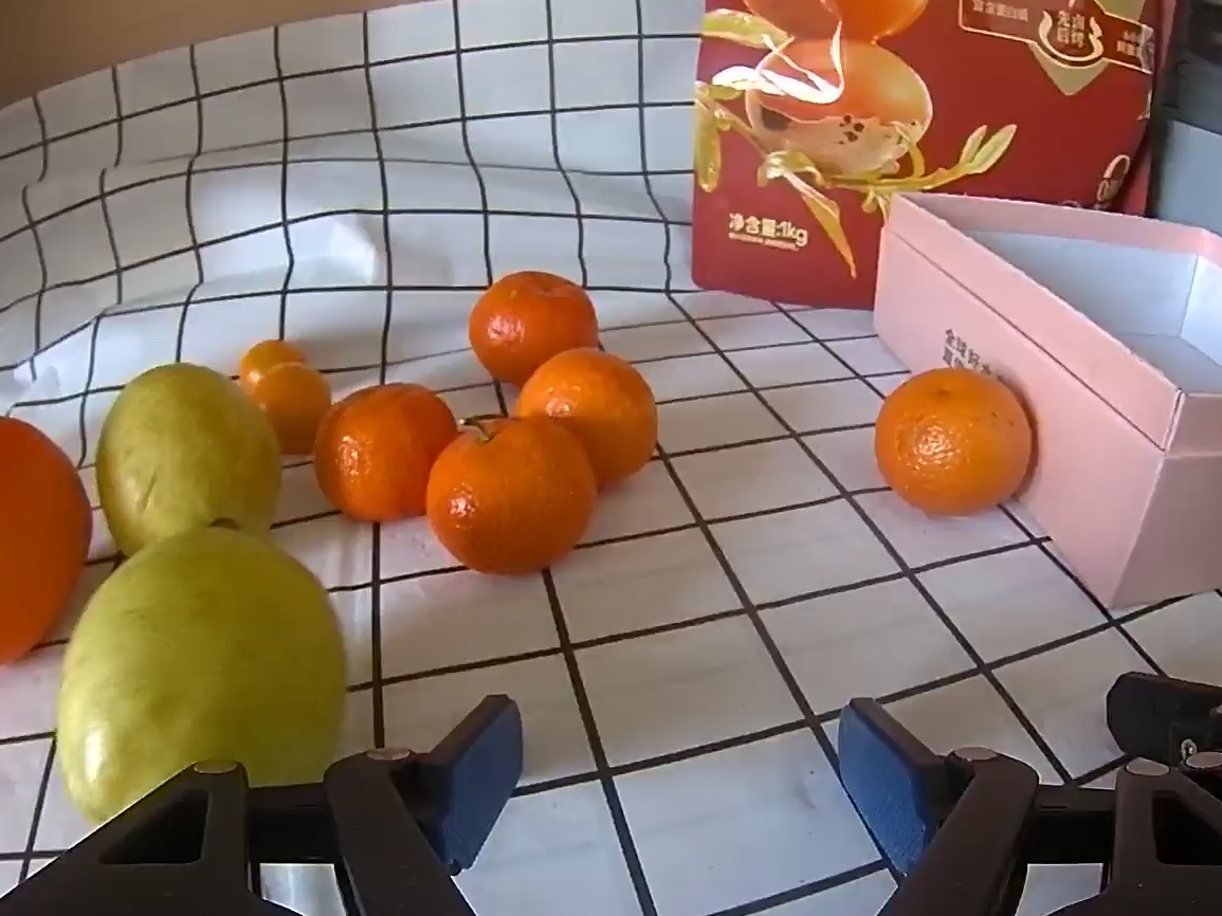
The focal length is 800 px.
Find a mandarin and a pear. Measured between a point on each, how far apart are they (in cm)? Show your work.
Mandarin: at (510, 501), depth: about 19.7 cm
Pear: at (210, 649), depth: about 12.9 cm
Gap across the image: about 5.4 cm
Depth gap = 19.7 - 12.9 = 6.8 cm
Total distance = sqrt(gap across the image^2 + depth gap^2) = sqrt(5.4^2 + 6.8^2) = 8.7 cm
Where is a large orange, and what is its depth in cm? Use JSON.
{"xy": [950, 439], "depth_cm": 21.5}
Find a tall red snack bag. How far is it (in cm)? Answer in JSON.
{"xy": [933, 10], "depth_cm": 28.9}
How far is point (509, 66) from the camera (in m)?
0.354
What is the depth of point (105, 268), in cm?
29.8
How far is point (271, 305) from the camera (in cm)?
30.2
